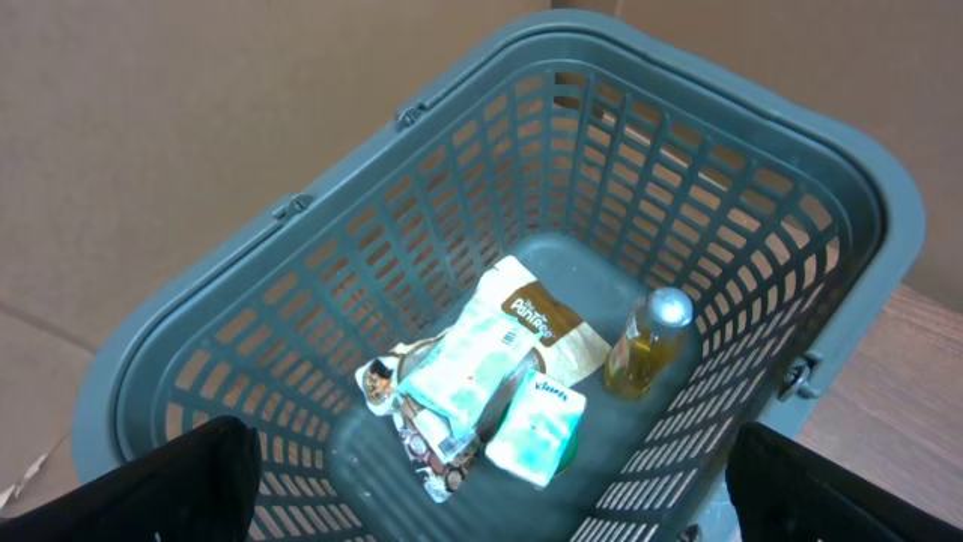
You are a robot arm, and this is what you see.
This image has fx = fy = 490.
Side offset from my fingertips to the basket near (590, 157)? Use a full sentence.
Lining my fingers up with the basket takes a sideways move of 4.0 inches to the right.

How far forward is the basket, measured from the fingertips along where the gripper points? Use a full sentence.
For the fingertips to be even with the basket, the arm must advance 15.3 inches.

